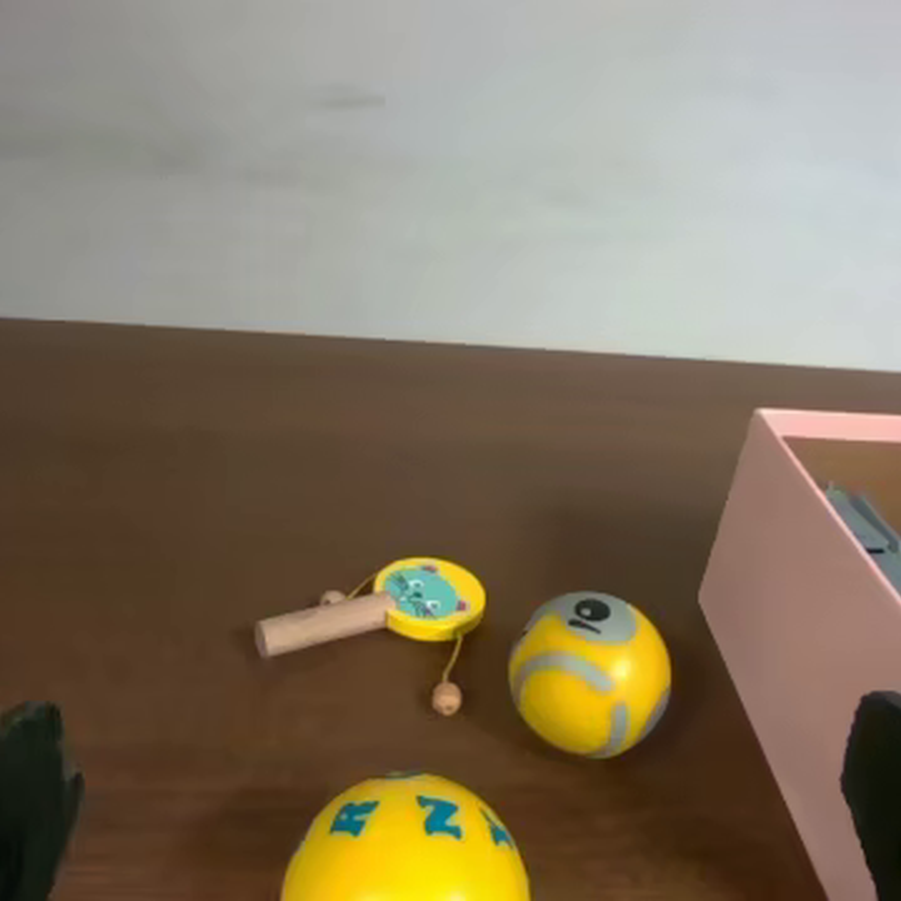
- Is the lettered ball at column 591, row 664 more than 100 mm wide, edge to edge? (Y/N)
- N
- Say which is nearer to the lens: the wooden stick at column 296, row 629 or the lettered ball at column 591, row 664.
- the lettered ball
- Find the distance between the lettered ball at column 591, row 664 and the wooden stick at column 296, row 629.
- 122 mm
